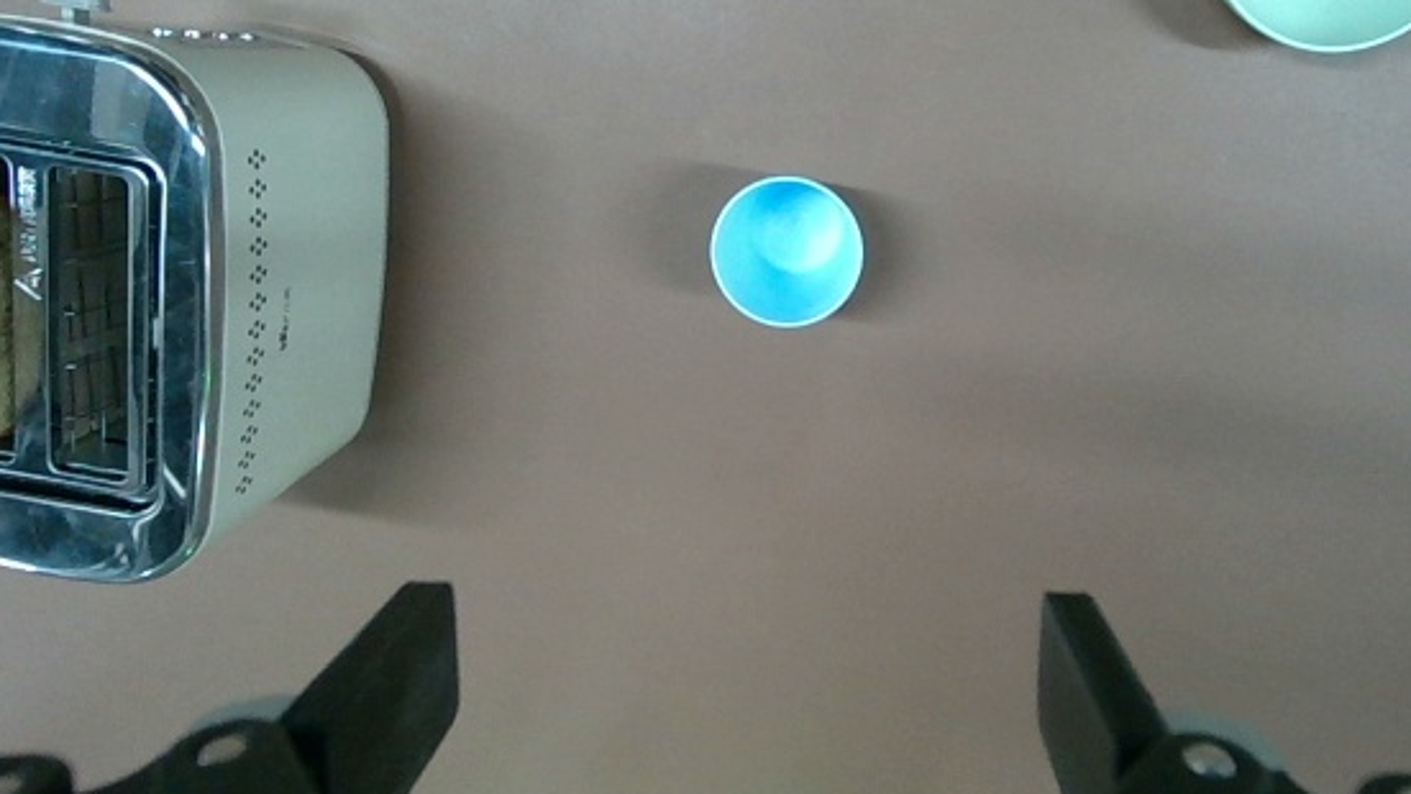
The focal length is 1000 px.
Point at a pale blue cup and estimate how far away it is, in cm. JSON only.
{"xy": [784, 252], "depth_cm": 57.9}
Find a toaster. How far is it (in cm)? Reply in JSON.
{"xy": [185, 180], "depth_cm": 40.9}
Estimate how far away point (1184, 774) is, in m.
0.103
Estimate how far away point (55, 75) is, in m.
0.400
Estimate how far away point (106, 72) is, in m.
0.399
